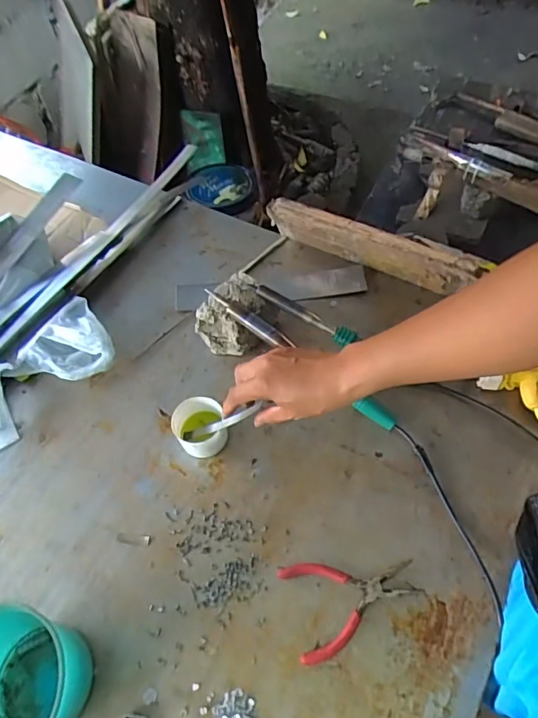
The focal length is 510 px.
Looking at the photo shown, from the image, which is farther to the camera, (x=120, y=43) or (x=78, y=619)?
(x=120, y=43)

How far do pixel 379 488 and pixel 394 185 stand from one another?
0.784 metres

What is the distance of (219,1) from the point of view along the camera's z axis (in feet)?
4.433

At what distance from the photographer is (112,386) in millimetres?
740

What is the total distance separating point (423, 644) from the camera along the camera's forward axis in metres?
0.542

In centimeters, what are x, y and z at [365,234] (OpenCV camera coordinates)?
(13.9, -17.9, 73.4)

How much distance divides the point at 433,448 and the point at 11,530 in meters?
0.541

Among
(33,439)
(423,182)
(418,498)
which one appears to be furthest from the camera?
(423,182)

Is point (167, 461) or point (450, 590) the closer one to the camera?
point (450, 590)

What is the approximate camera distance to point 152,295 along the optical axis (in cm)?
80.2

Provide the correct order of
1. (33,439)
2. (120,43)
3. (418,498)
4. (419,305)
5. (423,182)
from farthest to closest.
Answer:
(120,43), (423,182), (419,305), (33,439), (418,498)

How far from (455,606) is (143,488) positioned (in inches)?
15.37

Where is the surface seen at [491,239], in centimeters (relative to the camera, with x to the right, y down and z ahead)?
(45.8, -24.6, 104.9)

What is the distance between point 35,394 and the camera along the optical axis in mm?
739

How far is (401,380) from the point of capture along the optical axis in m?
0.494

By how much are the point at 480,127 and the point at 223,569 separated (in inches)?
47.12

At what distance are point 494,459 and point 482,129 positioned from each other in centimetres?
95.9

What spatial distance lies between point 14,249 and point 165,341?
274 mm

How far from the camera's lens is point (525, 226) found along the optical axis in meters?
1.035

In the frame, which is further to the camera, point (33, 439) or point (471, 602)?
point (33, 439)

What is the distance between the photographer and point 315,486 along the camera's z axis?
643 millimetres

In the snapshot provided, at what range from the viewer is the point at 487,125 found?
1264 mm

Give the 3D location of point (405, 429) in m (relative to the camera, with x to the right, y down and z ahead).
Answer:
(0.177, 0.091, 0.656)
